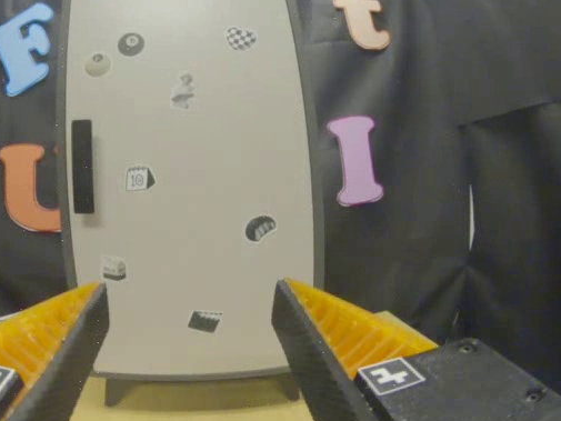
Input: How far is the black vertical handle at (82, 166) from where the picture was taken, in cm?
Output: 43.4cm.
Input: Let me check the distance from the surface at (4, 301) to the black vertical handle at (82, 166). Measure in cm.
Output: 85.9cm.
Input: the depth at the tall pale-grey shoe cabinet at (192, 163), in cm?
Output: 48.1cm.
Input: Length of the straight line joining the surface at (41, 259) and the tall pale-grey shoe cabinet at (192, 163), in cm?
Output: 76.7cm.
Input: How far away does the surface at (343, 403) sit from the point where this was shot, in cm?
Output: 8.5cm.
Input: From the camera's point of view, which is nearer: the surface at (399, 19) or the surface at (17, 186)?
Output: The surface at (17, 186).
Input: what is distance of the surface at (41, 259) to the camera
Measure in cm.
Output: 91.4cm.
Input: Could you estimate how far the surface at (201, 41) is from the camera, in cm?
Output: 46.3cm.
